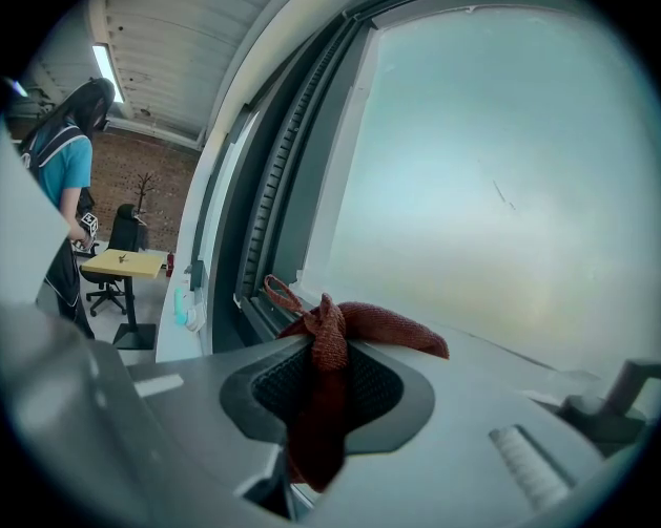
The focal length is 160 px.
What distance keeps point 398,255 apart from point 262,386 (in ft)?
0.486

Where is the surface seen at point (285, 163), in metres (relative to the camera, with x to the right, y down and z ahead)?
(-0.062, -0.137, 0.190)

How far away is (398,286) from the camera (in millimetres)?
147

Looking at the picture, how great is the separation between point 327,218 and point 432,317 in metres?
0.178

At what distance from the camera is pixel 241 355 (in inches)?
2.54

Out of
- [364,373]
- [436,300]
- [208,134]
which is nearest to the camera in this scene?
[364,373]

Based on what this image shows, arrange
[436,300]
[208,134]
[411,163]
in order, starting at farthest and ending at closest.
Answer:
[208,134] > [411,163] > [436,300]

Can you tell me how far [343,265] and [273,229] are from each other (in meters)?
0.104

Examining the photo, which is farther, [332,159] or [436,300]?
[332,159]

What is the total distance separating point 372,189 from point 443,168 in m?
0.082

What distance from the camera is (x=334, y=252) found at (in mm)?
207

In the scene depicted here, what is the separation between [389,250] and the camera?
15.7 cm

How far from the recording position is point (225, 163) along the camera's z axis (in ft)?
4.186

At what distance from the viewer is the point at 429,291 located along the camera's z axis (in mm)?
127

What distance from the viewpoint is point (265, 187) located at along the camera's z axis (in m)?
0.183

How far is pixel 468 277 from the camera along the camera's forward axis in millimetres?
106

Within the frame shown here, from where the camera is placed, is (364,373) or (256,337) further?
(256,337)

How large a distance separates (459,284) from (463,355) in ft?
0.197

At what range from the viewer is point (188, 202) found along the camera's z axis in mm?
1804

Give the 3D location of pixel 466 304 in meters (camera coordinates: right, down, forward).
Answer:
(0.110, 0.034, 0.104)

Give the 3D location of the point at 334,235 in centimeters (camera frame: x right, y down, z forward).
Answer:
(0.6, -3.8, 21.0)

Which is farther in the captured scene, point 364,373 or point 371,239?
point 371,239

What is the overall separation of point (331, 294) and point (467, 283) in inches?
5.87
